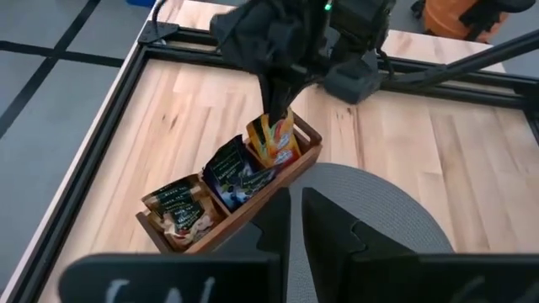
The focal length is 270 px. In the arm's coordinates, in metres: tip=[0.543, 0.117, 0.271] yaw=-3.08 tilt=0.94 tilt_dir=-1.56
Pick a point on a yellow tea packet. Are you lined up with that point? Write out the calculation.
Yellow tea packet: at (273, 140)
Spot straight below the gripper: (266, 291)
Error right in the image ≈ 0.002 m
Error up in the image ≈ 0.167 m
Image right, in the arm's axes = (cos(yaw), sin(yaw)) = (cos(-3.08), sin(-3.08)) = (-0.998, -0.062)
Image up, in the arm's axes = (-sin(yaw), cos(yaw)) = (0.062, -0.998)
Move = error right * image right + error up * image up = 0.002 * (-0.998, -0.062) + 0.167 * (0.062, -0.998) = (0.008, -0.167) m
Target = tip + move = (0.543, 0.117) + (0.008, -0.167) = (0.551, -0.050) m
Length of the move = sqrt(0.008^2 + (-0.167)^2) = 0.167 m
Lined up (within 0.02 m)? 0.167 >= 0.02, so no
